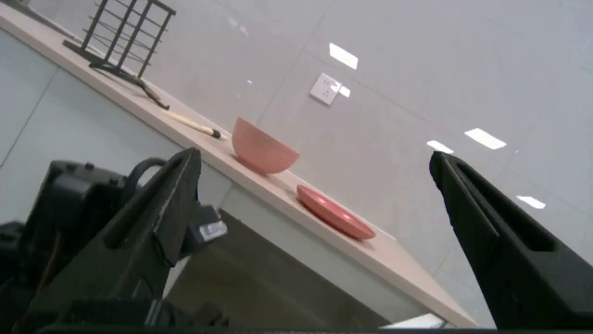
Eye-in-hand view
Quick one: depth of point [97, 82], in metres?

Approximately 0.511 metres

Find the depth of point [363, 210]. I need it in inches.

Approximately 40.5 inches

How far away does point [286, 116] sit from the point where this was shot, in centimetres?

Approximately 107.7 centimetres

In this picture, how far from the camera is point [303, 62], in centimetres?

Approximately 107.6 centimetres

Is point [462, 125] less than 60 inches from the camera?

Yes

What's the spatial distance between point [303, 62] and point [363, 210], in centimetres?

Approximately 55.6 centimetres

